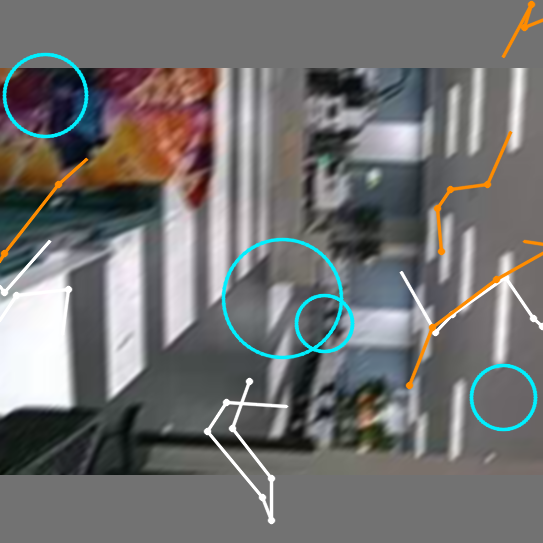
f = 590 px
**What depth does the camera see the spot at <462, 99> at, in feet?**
30 ft

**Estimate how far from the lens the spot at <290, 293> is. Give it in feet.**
29 ft

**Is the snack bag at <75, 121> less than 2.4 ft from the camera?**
Yes

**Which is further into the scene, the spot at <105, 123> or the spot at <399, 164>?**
The spot at <399, 164>

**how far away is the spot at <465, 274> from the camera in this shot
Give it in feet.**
28 ft

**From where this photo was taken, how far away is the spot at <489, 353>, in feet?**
23 ft

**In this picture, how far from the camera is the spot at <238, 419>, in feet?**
18 ft

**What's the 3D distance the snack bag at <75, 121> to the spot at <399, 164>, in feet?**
42 ft

